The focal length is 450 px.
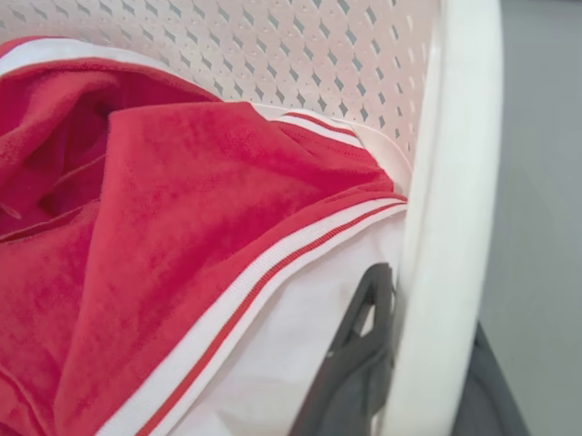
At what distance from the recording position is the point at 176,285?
144 millimetres

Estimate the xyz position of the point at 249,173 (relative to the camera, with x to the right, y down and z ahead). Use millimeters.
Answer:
(-13, -15, 163)

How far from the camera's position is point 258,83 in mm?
206

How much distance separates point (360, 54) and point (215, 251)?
0.291 feet

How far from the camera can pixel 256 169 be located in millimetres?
165

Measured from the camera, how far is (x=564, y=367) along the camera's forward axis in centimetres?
17.8

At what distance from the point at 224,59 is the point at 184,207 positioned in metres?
0.083

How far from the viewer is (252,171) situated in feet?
0.538

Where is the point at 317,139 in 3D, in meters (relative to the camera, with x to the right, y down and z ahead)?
(0.011, -0.031, 0.182)

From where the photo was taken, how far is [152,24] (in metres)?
0.206

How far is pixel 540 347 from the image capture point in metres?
0.183

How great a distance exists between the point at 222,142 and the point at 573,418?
17.9 cm

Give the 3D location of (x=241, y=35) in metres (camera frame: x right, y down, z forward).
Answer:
(-0.019, -0.073, 0.195)

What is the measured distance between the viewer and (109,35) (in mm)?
215

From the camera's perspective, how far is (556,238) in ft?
0.652
